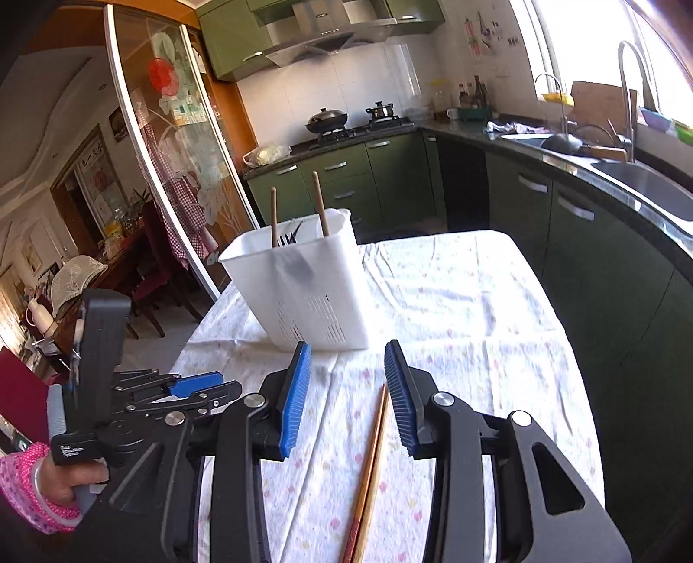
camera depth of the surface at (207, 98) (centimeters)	129
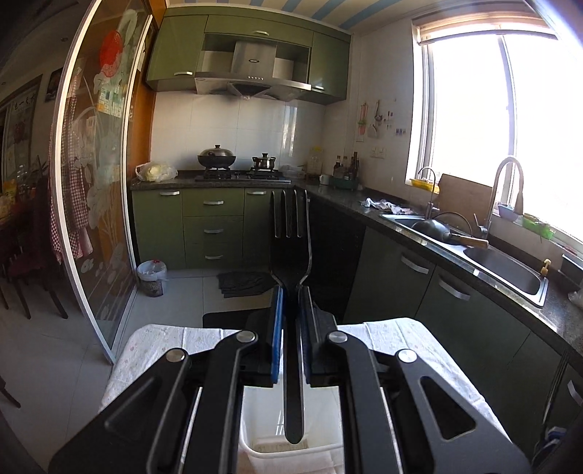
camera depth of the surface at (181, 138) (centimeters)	177
